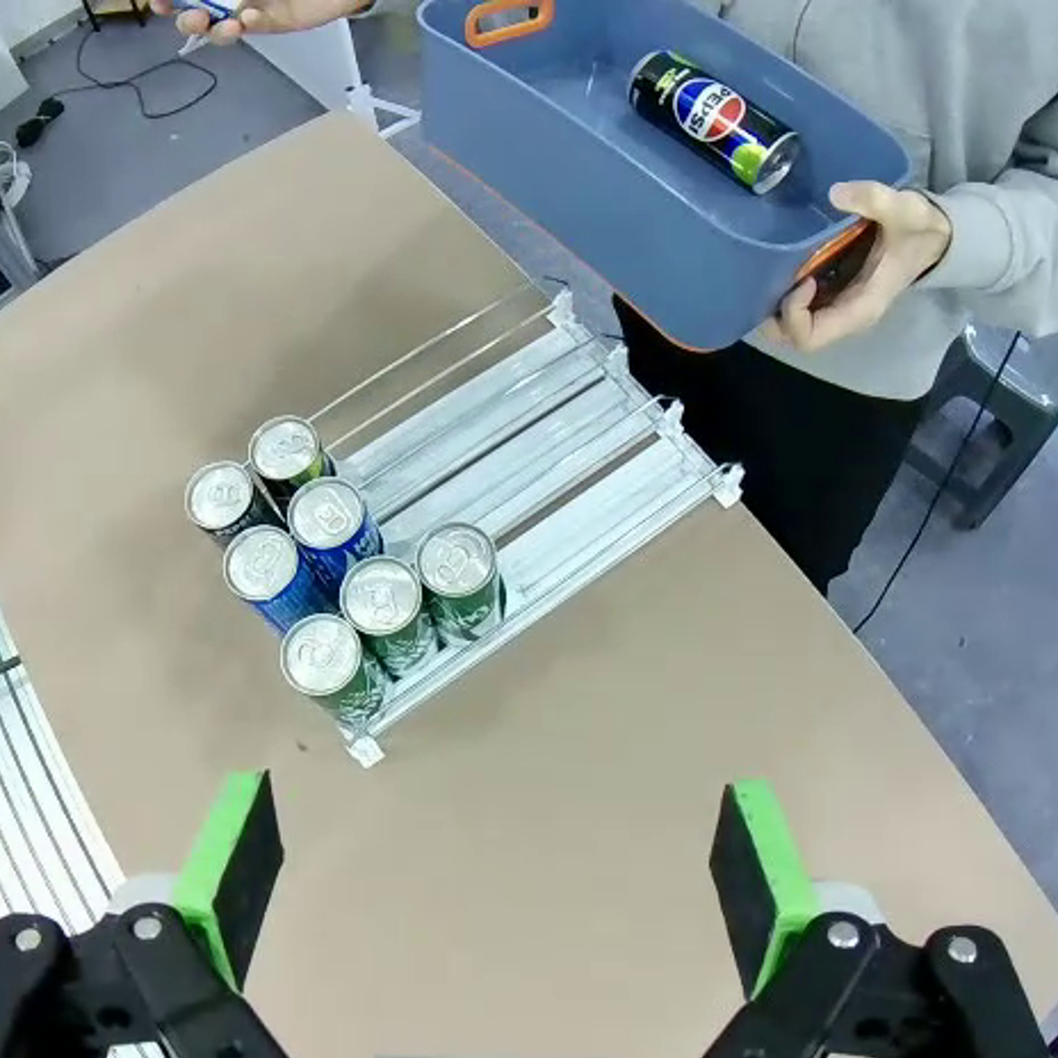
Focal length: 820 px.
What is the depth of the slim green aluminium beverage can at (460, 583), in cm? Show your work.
Real size ~ 4.6 cm
Endpoints: (427, 593), (497, 572)
Size in pixels = sqrt((497 - 427)**2 + (593 - 572)**2) = 73 px
Depth = focal length * real size / size in pixels = 820 * 4.6 / 73 = 51.7 cm
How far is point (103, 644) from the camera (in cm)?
66.0
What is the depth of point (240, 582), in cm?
52.0
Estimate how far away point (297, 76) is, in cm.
202.8
